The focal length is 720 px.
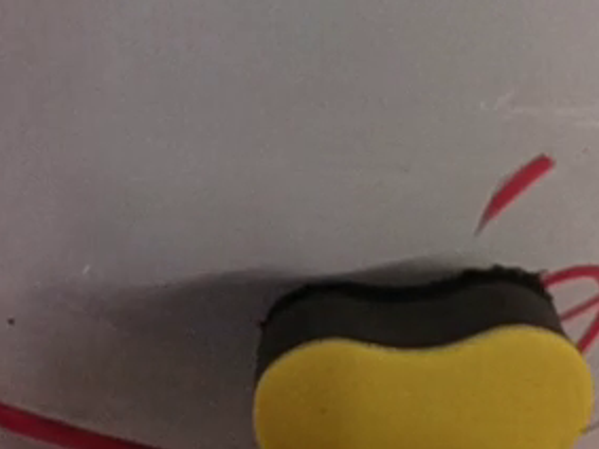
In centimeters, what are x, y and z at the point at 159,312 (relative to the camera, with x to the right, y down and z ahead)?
(-1.9, 1.2, 9.7)

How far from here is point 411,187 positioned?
0.081 meters

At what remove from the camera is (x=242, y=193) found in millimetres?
83

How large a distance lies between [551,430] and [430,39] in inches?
1.87

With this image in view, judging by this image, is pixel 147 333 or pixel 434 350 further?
pixel 147 333

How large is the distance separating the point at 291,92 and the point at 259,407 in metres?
0.035

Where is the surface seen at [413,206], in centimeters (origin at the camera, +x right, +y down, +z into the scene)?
(1.3, -0.2, 8.3)

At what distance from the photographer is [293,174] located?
3.18 inches

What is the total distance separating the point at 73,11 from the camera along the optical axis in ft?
0.223

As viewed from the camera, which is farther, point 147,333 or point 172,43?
point 147,333

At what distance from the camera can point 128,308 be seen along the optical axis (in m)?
0.097

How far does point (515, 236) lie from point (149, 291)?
48mm

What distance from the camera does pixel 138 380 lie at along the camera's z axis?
0.356 ft

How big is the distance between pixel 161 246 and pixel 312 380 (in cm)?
2.5

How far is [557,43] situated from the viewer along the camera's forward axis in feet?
0.220

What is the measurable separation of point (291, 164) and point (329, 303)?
0.71 inches

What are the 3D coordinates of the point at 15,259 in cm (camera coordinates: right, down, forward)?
(-3.8, 0.6, 9.2)

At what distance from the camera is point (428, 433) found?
8.0 centimetres

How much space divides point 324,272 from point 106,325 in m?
0.033

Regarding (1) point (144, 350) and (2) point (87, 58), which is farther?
(1) point (144, 350)

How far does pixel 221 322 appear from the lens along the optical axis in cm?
9.8
